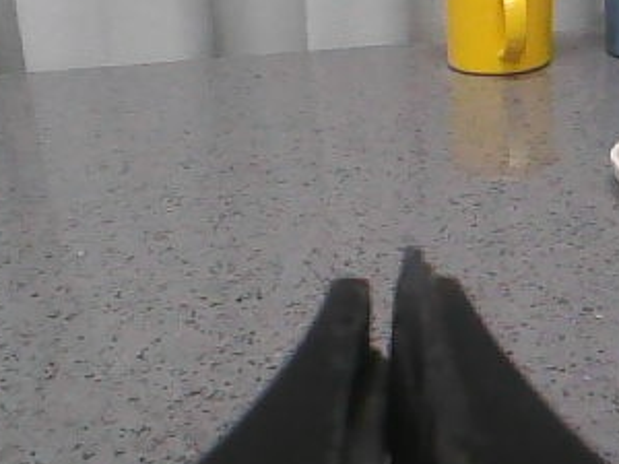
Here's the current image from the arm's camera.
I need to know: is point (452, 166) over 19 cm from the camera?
Yes.
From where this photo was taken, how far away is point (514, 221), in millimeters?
410 mm.
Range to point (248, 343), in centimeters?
34.2 cm.
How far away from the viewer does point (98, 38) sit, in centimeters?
72.0 cm.
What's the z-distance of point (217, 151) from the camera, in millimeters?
533 mm.
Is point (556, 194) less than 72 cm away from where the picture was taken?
Yes.
